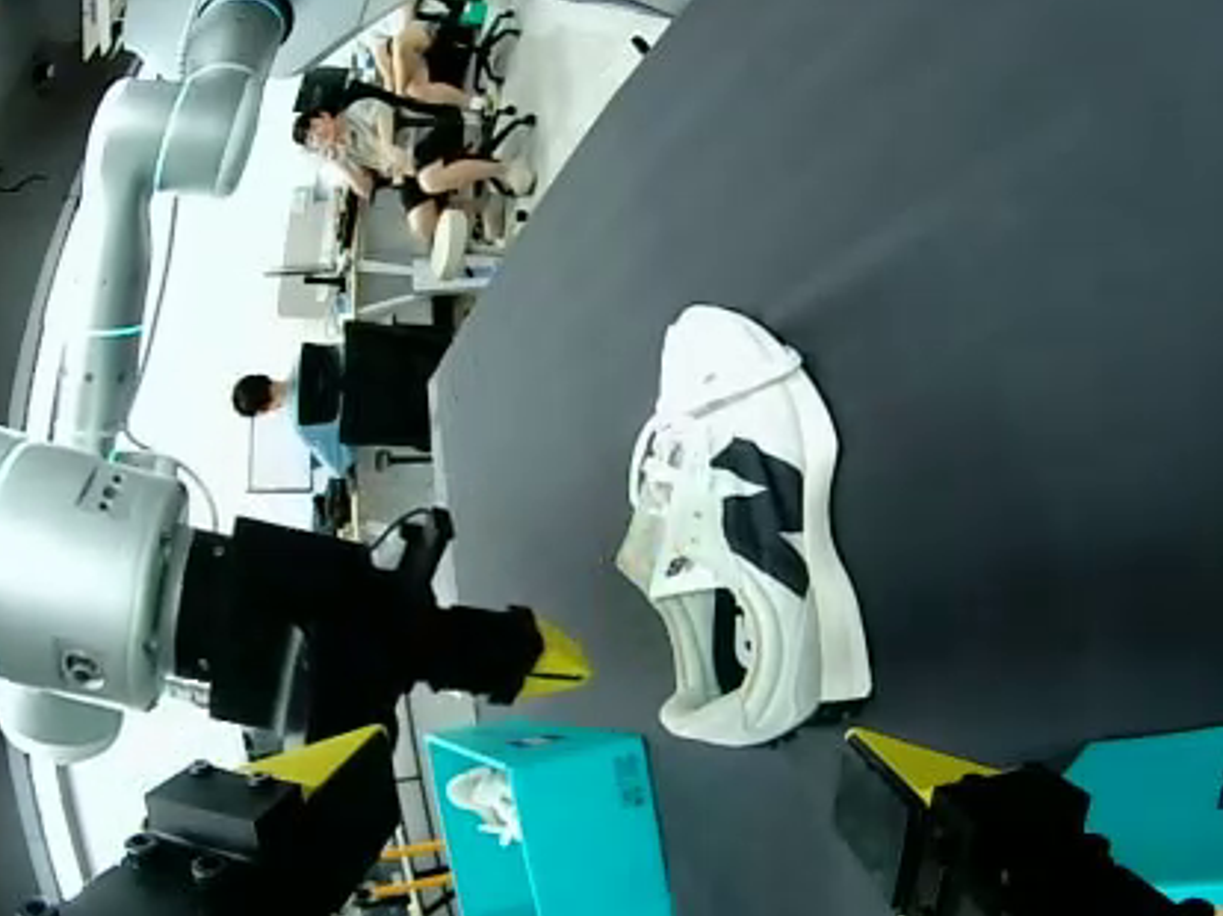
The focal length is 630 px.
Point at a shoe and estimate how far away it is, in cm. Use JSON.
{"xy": [742, 536], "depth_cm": 34.1}
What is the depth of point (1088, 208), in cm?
21.3
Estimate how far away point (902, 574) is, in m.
0.331
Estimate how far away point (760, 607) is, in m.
0.328
